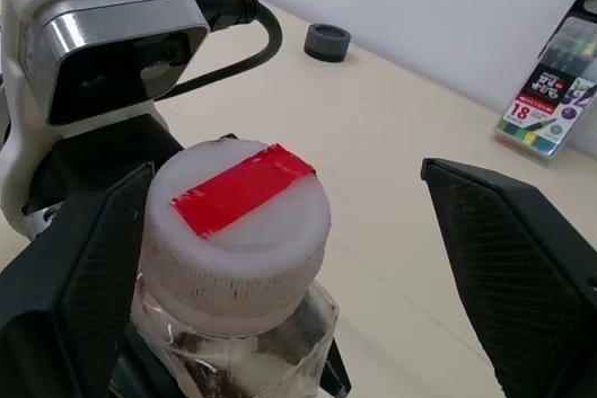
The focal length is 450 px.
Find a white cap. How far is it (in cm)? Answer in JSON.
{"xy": [234, 282], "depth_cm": 8.8}
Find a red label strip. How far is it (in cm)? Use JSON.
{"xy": [209, 206], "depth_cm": 9.8}
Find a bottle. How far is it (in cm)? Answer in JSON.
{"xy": [231, 310], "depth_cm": 9.3}
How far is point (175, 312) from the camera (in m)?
0.100
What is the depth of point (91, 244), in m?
0.067
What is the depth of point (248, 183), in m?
0.104
